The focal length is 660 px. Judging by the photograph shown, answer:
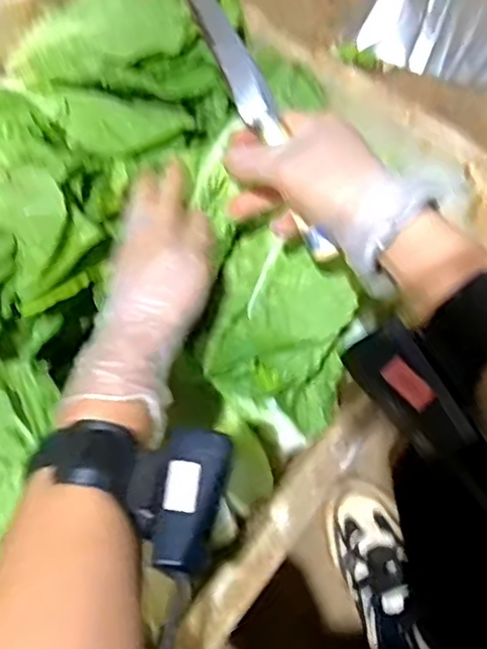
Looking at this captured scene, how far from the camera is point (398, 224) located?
0.33m

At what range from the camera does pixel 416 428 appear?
32.3cm

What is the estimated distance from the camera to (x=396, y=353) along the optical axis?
12.59 inches

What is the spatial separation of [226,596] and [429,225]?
0.782 feet

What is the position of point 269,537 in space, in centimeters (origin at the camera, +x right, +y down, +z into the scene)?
(1.6, 12.7, 40.4)

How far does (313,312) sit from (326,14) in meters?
0.75

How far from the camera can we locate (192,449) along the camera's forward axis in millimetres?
338

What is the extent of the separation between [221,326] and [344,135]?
0.17 metres

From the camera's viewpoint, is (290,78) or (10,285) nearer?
(10,285)

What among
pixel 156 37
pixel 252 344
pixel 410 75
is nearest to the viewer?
pixel 252 344

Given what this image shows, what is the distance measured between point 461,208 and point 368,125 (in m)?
0.10

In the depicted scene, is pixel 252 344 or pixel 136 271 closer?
pixel 136 271

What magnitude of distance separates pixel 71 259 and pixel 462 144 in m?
0.31

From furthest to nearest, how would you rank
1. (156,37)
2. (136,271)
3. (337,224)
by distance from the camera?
(156,37) → (136,271) → (337,224)

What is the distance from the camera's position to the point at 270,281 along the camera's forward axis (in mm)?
458

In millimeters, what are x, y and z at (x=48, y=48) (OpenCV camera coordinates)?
(-165, -233, 538)

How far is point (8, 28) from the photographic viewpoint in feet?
1.84

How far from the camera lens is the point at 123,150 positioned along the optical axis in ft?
1.74

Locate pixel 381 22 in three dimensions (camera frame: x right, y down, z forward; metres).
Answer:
(0.210, -0.458, 0.970)

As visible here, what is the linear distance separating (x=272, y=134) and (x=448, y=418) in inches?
7.52

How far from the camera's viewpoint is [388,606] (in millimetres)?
625

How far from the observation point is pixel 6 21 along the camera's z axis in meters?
0.56

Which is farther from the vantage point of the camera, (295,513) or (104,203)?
(104,203)
